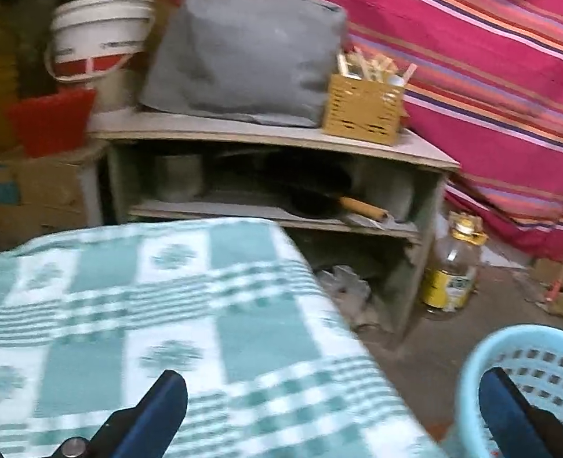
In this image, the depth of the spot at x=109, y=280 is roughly 13.9 inches.
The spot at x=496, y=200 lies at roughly 44.7 inches from the camera.
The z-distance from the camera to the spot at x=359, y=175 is 36.1 inches.
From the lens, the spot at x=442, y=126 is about 39.9 inches away.
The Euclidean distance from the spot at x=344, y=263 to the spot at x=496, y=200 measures 25.2 inches.
